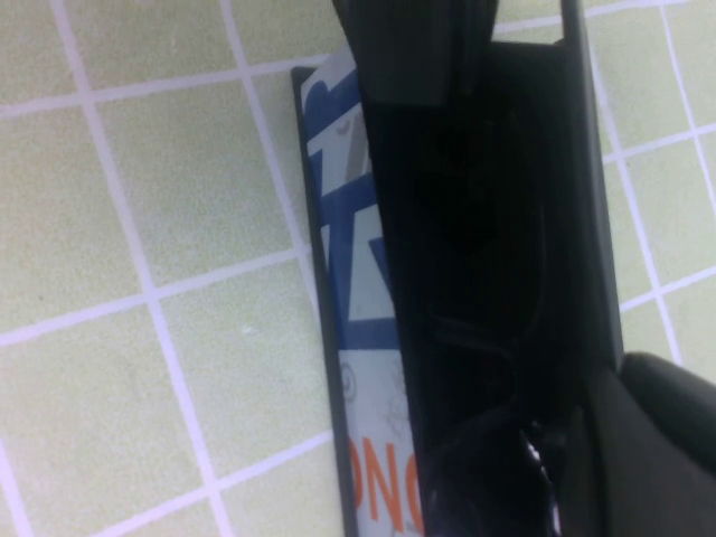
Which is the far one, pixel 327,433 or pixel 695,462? Pixel 327,433.
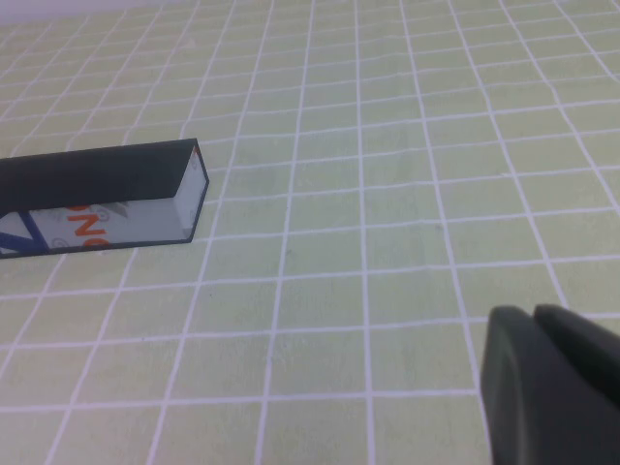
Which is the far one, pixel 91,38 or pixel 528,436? Pixel 91,38.
